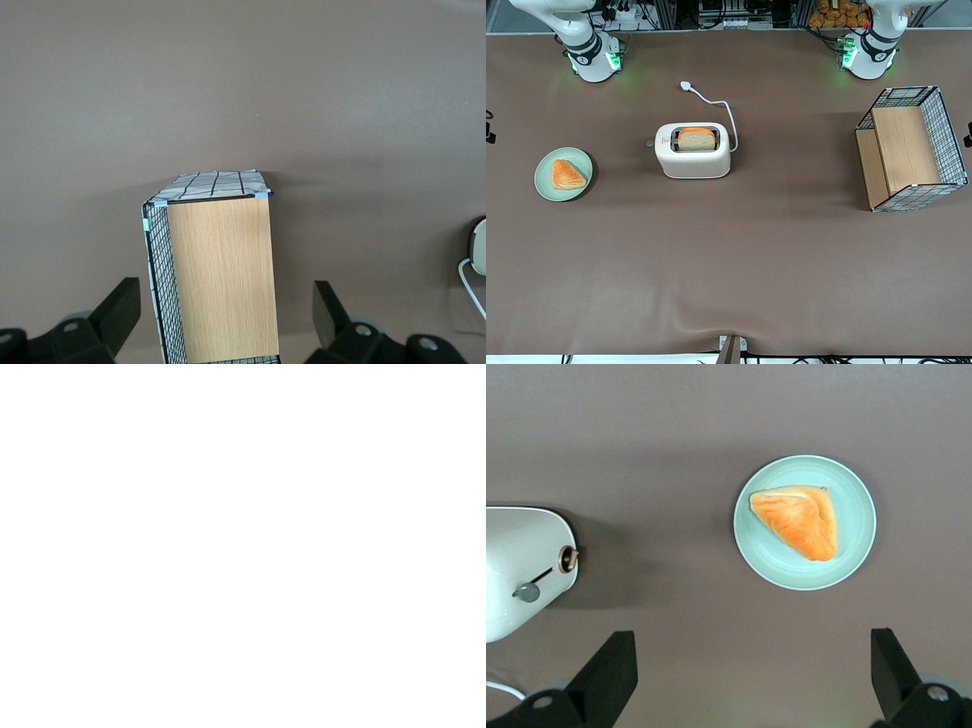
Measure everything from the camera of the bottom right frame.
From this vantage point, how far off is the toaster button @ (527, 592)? 45.9 cm
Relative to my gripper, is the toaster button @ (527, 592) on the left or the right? Left
